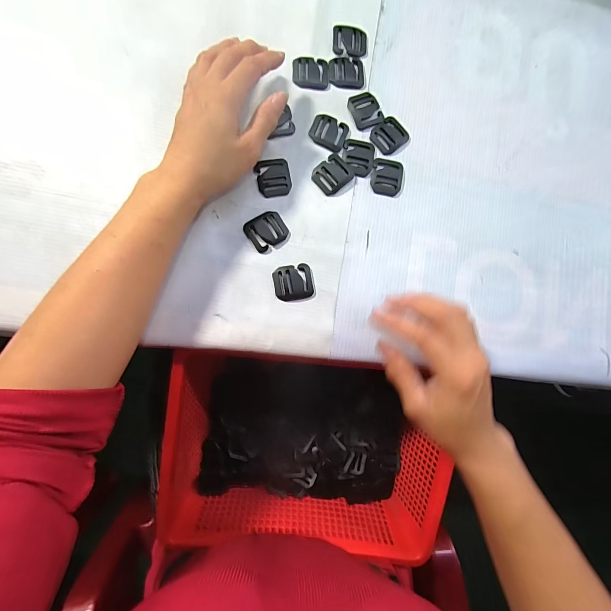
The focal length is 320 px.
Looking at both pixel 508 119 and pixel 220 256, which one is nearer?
pixel 220 256

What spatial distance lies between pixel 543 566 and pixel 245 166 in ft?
1.234

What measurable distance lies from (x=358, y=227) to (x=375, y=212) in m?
0.023

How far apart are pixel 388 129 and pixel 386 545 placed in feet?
1.475

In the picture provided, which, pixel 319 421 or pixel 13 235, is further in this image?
pixel 319 421

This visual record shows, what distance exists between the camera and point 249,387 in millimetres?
410

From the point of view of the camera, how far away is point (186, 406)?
13.25 inches

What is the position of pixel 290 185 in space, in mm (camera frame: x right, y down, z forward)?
(-14, -113, 303)

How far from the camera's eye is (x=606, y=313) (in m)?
0.331

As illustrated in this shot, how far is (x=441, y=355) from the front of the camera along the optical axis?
23.2 cm

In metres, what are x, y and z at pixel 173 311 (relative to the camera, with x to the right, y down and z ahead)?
(-0.114, 0.005, 0.279)

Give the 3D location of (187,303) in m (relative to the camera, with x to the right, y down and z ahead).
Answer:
(-0.102, -0.002, 0.280)

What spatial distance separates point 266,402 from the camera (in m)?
0.406

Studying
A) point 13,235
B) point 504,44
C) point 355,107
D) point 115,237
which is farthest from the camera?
point 504,44

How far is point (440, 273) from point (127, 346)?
0.282m

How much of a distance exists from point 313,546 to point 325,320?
0.201m

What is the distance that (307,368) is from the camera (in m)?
0.417

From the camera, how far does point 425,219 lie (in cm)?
31.8

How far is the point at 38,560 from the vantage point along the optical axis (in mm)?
164

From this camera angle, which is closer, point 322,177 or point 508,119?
point 322,177

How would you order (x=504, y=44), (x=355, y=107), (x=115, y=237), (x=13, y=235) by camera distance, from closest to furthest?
(x=115, y=237), (x=13, y=235), (x=355, y=107), (x=504, y=44)

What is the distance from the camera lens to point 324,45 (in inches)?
12.67

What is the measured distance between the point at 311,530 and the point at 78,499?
0.259m
